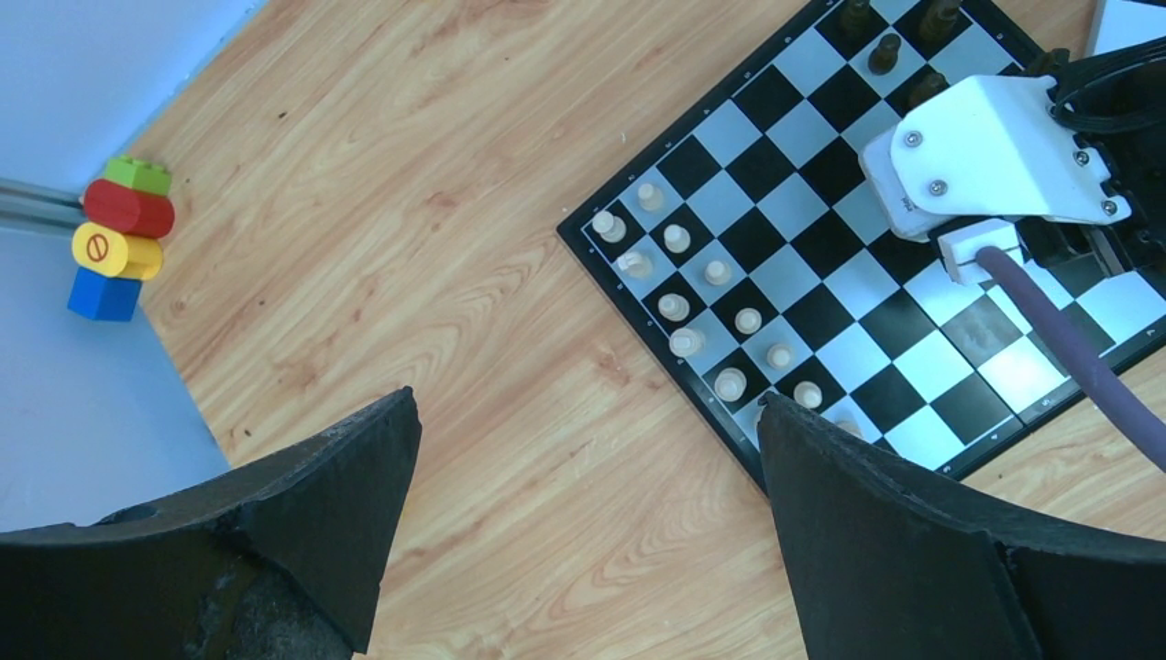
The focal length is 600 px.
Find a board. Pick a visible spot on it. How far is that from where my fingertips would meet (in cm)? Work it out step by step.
Where the fingertips would meet: pixel (588, 405), depth ~ 14.9 cm
Board: pixel (924, 358), depth ~ 34.9 cm
Forward = object depth - fingertip depth = 34.9 - 14.9 = 20.0 cm
Right of the fingertips ~ 19.7 cm
Down from the fingertips ~ -0.4 cm
Total distance = sqrt(forward**2 + right**2 + down**2) = sqrt(20.0**2 + 19.7**2 + (-0.4)**2) = 28.1 cm
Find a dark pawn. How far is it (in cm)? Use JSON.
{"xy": [884, 55], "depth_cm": 34.3}
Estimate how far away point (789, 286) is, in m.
0.369
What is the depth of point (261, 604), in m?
0.078
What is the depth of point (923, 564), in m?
0.076
